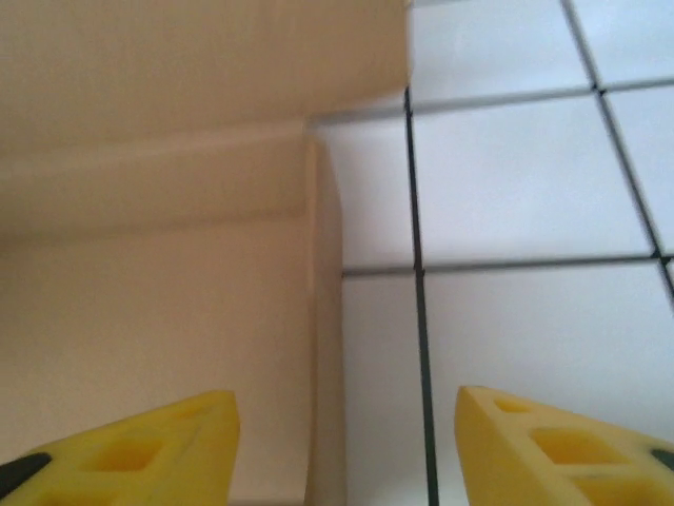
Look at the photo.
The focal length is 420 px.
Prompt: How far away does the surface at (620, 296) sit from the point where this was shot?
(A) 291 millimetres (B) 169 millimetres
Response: B

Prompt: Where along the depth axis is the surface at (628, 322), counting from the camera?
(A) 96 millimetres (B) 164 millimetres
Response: B

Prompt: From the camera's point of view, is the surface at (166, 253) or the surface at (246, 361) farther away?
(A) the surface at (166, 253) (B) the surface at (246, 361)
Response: A

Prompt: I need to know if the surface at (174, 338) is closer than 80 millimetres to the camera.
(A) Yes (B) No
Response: B

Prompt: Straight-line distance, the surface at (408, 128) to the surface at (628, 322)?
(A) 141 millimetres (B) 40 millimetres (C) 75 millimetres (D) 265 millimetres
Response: A

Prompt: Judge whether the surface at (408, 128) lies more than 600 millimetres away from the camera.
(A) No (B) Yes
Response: A

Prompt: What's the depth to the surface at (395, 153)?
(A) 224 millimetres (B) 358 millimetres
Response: A

